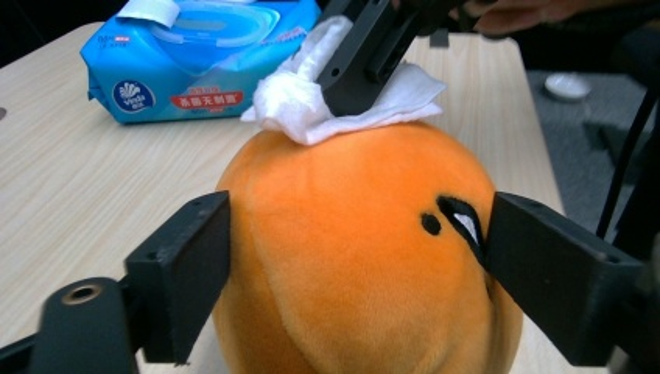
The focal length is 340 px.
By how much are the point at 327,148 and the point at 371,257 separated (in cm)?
3.8

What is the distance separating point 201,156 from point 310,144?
0.627 feet

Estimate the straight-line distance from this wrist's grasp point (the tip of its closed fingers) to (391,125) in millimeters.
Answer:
32

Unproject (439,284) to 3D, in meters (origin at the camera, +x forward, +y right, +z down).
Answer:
(0.089, 0.029, 0.026)

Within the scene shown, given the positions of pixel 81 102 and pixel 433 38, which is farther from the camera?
pixel 433 38

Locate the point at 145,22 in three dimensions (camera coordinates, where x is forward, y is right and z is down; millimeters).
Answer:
(281, -155, -138)

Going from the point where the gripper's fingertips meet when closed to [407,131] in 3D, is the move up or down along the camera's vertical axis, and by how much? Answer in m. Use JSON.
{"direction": "up", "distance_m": 0.026}

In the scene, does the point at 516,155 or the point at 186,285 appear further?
the point at 516,155

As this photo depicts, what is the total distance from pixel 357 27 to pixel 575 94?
1.604m

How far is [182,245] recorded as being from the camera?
2.63 inches

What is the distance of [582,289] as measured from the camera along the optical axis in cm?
6.4

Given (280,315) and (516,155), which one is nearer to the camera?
(280,315)

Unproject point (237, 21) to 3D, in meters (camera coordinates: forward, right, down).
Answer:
(0.305, -0.084, -0.151)

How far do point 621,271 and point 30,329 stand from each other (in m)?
0.254

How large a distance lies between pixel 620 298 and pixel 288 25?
294 mm

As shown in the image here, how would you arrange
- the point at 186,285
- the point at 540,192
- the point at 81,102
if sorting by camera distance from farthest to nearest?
the point at 81,102 → the point at 540,192 → the point at 186,285

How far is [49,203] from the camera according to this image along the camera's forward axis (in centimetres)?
24.6

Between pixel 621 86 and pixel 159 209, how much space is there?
6.071 ft

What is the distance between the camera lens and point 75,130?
30.8 cm

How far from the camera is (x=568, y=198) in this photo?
104.1 centimetres

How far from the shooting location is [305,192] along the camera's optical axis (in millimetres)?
97

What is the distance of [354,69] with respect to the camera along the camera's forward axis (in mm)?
107

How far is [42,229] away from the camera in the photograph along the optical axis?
0.229 metres

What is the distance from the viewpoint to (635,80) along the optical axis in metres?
0.274

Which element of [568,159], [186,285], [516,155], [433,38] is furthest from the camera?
[568,159]

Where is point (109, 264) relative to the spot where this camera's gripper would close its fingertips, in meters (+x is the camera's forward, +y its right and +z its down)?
(0.093, -0.145, 0.040)

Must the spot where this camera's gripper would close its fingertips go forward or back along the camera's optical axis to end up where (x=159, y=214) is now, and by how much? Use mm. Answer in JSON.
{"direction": "forward", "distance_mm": 119}
